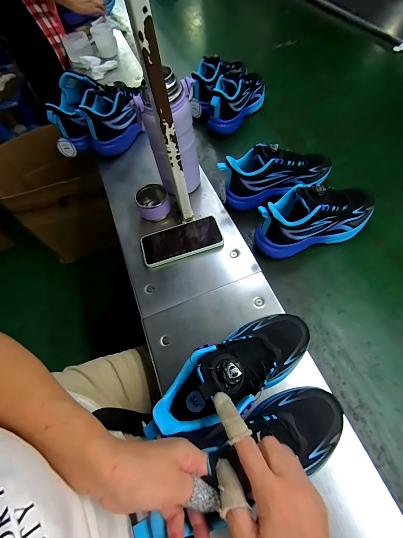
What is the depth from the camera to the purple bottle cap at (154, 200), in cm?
56.9
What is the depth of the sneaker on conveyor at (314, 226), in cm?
49.1
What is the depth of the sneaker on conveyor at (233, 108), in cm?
72.9
